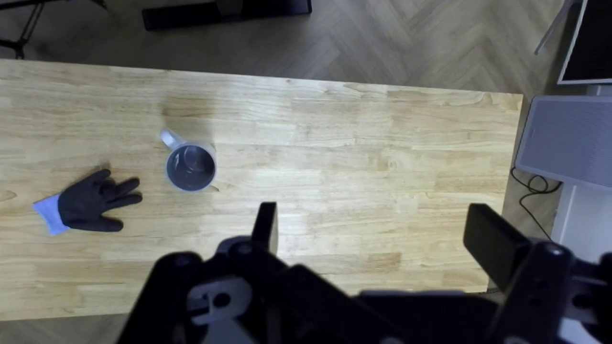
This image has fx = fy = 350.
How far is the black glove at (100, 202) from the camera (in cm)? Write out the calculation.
Actual span ≈ 12.3 cm
Endpoints: (100, 170), (100, 231)
Span in pixels = 231 - 170 = 61 px
Depth = focal length * actual span / span in pixels = 350 * 12.3 / 61 = 70.6 cm
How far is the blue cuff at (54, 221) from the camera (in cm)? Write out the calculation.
Actual span ≈ 7.2 cm
Endpoints: (45, 198), (59, 234)
Span in pixels = sqrt((59 - 45)^2 + (234 - 198)^2) = 39 px
Depth = focal length * actual span / span in pixels = 350 * 7.2 / 39 = 64.6 cm
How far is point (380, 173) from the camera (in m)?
0.797
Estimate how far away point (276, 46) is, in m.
1.359
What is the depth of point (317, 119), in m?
0.741
